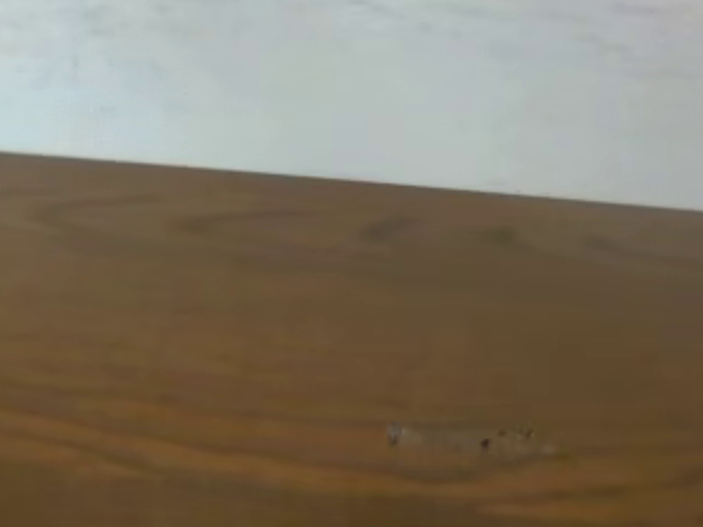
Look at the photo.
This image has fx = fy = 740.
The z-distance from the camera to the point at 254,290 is 46 centimetres.
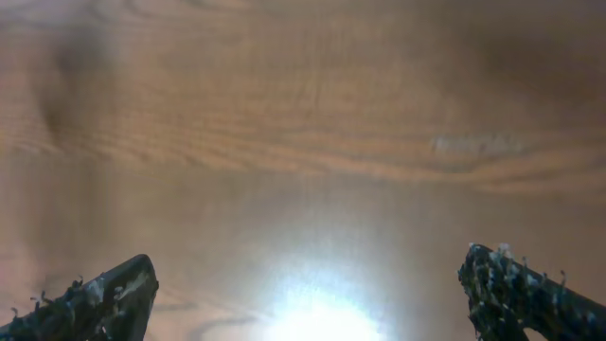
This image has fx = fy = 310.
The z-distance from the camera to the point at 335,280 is 34 centimetres.
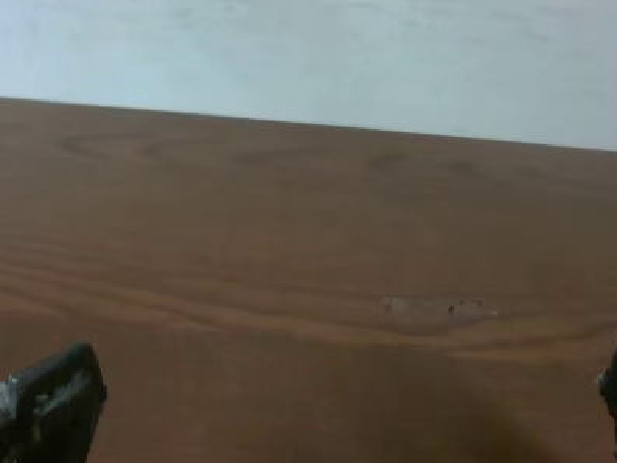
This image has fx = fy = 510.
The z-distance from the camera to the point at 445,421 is 28 centimetres.
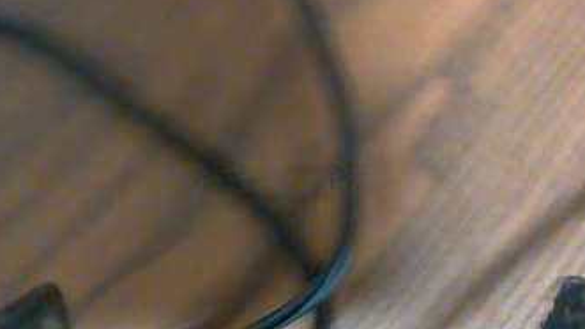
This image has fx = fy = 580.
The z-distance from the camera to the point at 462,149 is 14 centimetres.
